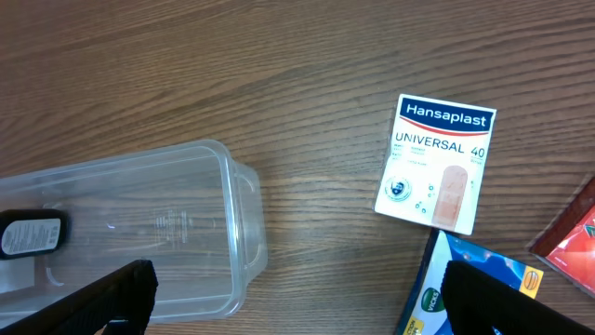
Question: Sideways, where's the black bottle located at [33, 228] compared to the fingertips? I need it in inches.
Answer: 11.2 in to the left

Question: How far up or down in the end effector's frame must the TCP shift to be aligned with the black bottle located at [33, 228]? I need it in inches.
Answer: 4.9 in down

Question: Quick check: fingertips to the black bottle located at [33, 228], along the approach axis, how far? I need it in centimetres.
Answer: About 19.3 cm

